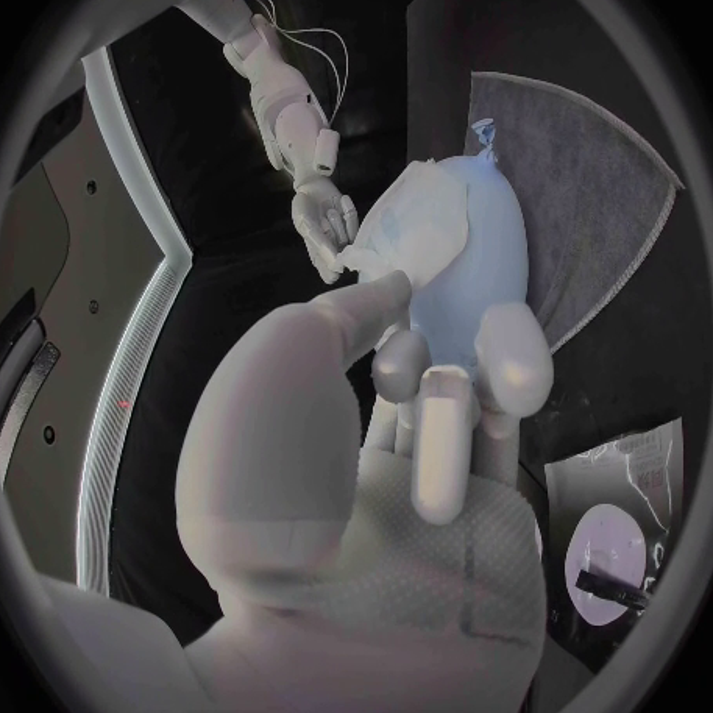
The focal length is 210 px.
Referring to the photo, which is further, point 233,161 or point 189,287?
point 189,287

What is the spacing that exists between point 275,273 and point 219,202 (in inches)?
21.93

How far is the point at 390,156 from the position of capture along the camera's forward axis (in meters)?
0.868

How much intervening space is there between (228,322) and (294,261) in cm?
39.7

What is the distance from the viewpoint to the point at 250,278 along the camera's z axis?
3.222 feet

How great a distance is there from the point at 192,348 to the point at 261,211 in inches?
27.80

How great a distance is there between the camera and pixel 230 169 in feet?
2.717

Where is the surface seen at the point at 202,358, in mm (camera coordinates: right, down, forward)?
(-722, 8, 834)

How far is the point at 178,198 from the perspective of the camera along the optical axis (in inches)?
34.92

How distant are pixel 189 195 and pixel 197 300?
532 mm

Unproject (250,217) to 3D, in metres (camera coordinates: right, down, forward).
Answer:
(-0.616, -0.647, 1.038)

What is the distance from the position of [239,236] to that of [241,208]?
165 mm

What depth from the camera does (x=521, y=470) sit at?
19.0 centimetres

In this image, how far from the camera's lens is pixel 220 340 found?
0.856 metres

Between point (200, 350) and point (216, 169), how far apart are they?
0.784 metres

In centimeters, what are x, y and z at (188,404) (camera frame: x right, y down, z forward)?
(-74.6, 17.5, 75.3)

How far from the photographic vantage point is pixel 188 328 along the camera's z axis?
3.027 ft

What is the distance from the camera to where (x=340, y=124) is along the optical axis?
30.29 inches

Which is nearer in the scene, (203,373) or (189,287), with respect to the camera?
(203,373)

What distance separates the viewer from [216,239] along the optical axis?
3.673 feet
